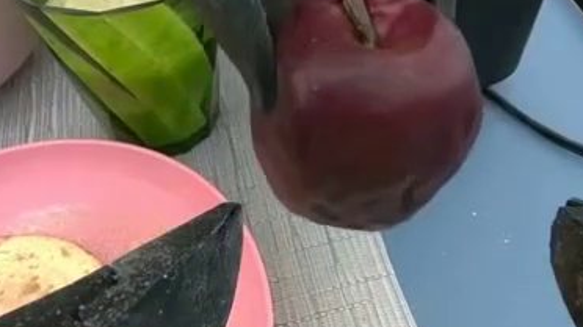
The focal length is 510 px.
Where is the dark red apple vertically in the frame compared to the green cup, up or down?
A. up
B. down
B
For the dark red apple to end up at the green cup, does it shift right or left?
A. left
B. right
A
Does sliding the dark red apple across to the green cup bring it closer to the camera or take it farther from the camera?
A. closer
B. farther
B
